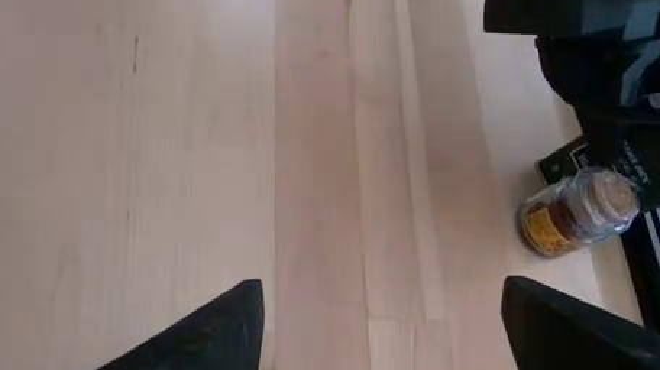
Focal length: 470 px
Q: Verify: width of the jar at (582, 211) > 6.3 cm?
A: No
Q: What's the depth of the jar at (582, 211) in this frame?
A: Somewhere near 25.2 cm.
